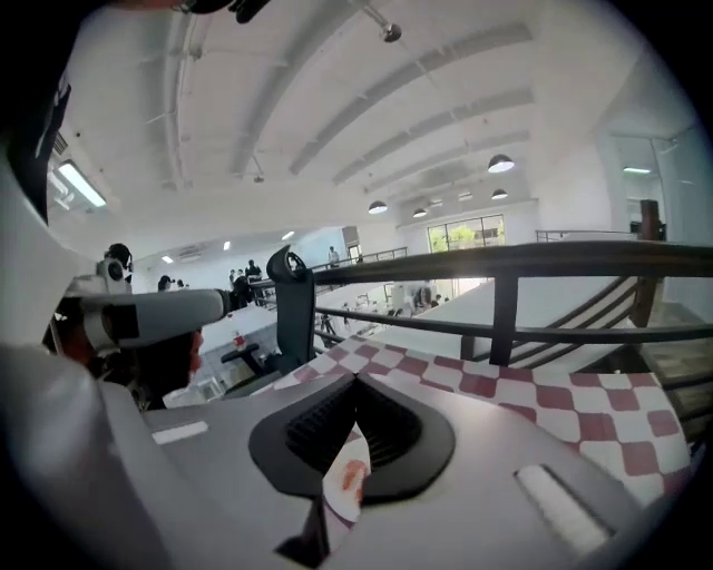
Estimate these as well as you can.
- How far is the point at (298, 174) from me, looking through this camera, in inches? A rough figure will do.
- 146 in.
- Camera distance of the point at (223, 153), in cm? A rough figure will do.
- 211 cm.
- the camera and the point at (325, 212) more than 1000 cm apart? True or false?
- False.
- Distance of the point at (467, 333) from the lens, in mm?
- 441 mm.
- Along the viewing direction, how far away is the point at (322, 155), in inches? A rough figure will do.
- 131 in.
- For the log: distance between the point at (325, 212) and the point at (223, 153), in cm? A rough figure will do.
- 307 cm.
